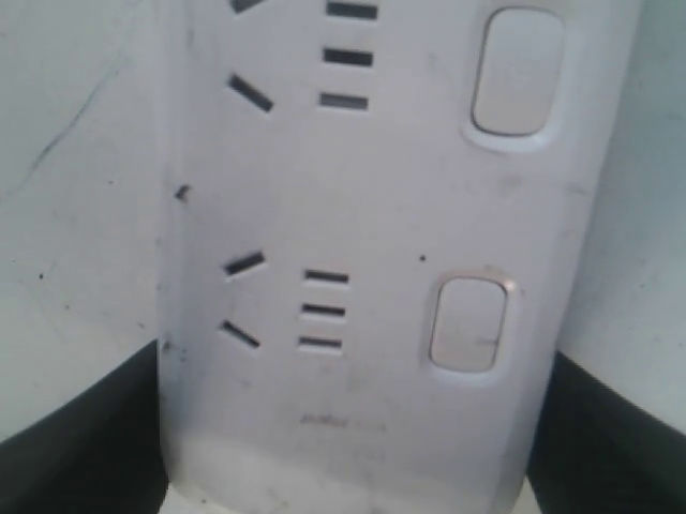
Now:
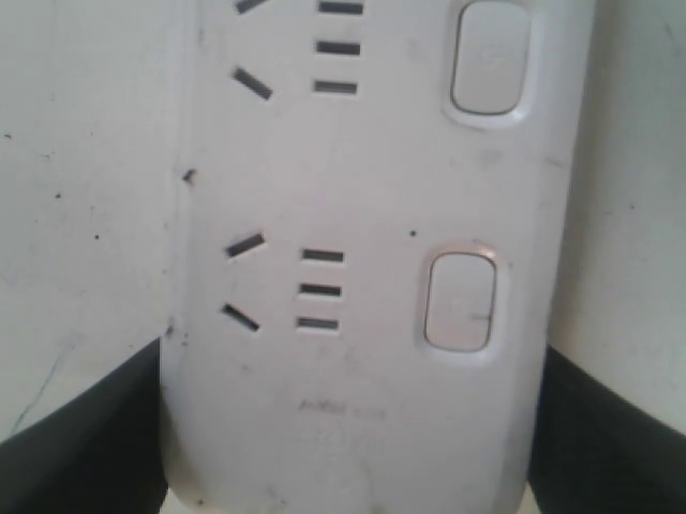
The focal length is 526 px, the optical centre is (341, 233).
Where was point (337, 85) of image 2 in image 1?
moved
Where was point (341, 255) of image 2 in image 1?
moved
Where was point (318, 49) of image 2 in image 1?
moved
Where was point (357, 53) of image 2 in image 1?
moved
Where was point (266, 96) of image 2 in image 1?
moved
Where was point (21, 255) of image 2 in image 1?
out of view
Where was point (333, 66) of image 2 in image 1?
moved
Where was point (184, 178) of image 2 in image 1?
moved
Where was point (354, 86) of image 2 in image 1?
moved
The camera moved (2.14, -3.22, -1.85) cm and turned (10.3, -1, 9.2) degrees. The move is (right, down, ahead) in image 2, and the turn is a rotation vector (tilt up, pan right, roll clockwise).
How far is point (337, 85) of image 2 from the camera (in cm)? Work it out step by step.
In image 1: it moved, so can't triangulate
Depth by eye ~ 7.6 cm
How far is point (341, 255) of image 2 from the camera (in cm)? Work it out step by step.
In image 1: it moved, so can't triangulate
Depth by eye ~ 8.0 cm
